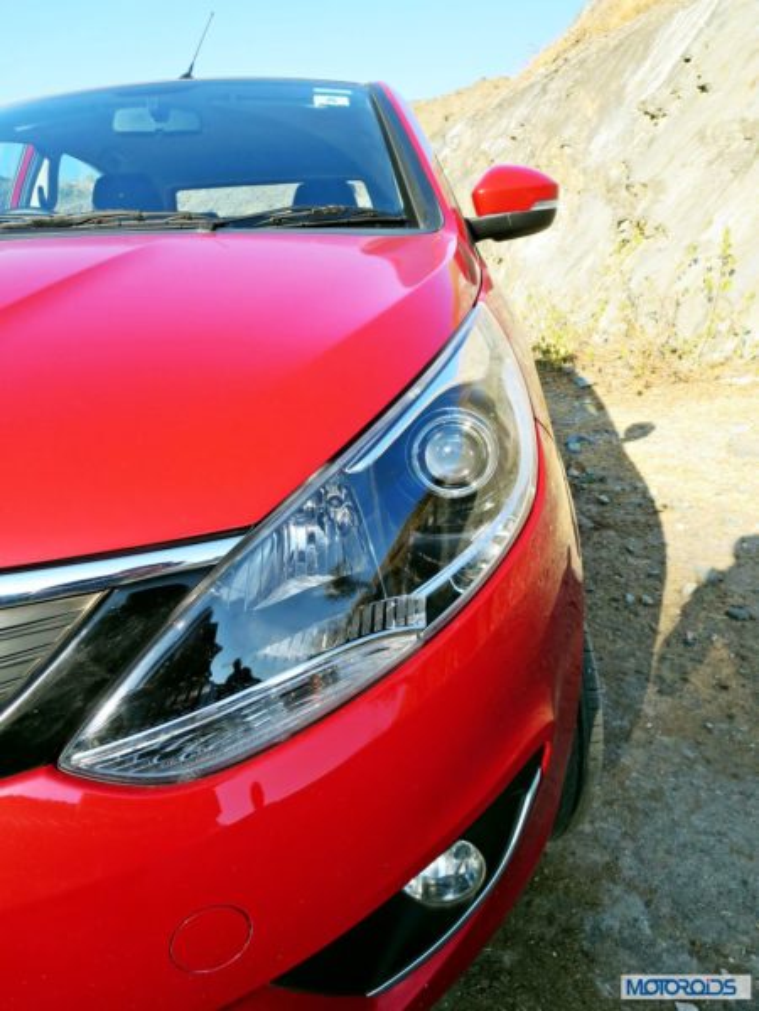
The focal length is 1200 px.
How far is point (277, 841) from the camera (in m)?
1.49
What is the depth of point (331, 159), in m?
2.69
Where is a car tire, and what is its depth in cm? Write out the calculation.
Pixel: (584, 748)
Opposite edges: (572, 828), (586, 632)
Size in pixels = √((586 − 572)² + (828 − 632)²) = 196 px
Actual size ≈ 33.2 cm
Depth = focal length × actual size / size in pixels = 1200 × 33.2 / 196 = 203.3 cm
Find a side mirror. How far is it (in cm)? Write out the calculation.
Pixel: (511, 203)
Opposite edges: (468, 223), (557, 184)
Size in pixels = √((557 − 468)² + (223 − 184)²) = 97 px
Actual size ≈ 23.1 cm
Depth = focal length × actual size / size in pixels = 1200 × 23.1 / 97 = 285.8 cm
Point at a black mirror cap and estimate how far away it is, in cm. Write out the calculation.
Pixel: (511, 224)
Opposite edges: (469, 231), (555, 216)
Size in pixels = √((555 − 469)² + (231 − 216)²) = 87 px
Actual size ≈ 20.9 cm
Depth = focal length × actual size / size in pixels = 1200 × 20.9 / 87 = 288.3 cm
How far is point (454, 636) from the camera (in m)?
1.60
